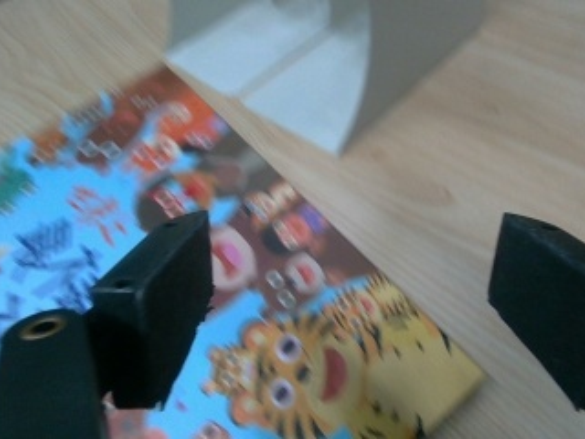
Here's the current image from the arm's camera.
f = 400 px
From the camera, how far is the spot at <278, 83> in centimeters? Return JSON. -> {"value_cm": 24.8}
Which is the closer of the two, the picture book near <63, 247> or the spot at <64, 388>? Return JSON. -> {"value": "spot at <64, 388>"}
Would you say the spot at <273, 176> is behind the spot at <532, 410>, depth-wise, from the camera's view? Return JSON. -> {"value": true}
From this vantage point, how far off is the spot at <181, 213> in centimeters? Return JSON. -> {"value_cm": 18.5}
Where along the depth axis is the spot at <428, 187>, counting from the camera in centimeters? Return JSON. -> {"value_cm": 18.0}
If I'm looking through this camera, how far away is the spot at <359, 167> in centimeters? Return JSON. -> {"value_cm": 19.6}
